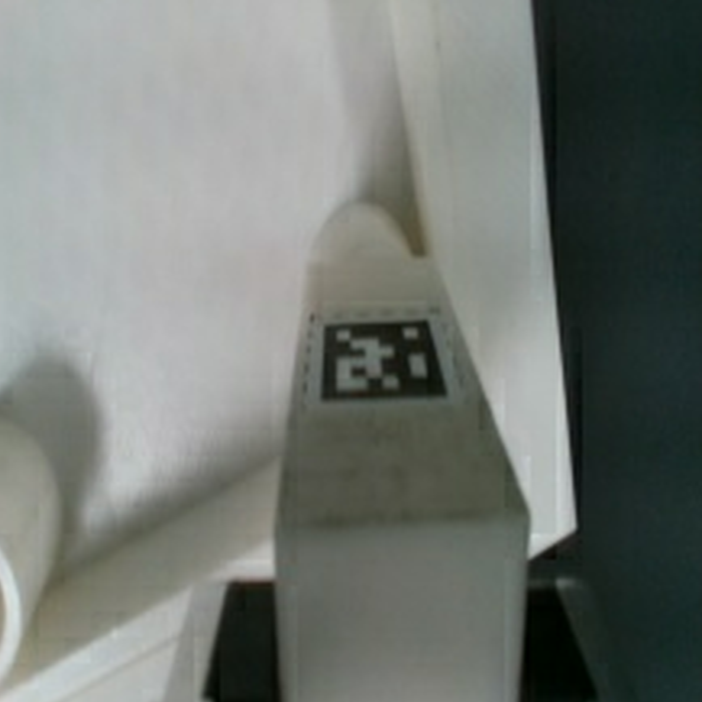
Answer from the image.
### From where the camera stands, is the surface at (496, 218) or the surface at (205, 499) closer?
The surface at (496, 218)

### How long would a straight line from the surface at (347, 127) to the surface at (169, 228) be? Round it. Say it as you would aloud.
Two inches

### How far is the surface at (4, 173) from me, looking through this camera? Round it. Say it as you would aloud.
Five inches

### Tell me how far it is between the surface at (4, 173) and the surface at (393, 202). Round it. Say it as you would aloud.
Four inches

### Estimate how far from the lens the surface at (347, 127) is. Round it. Say it as you would aloud.
Six inches

### Where along the depth axis is the surface at (169, 228), counting from the camera? Round it. Say it as you would aloud.
Six inches

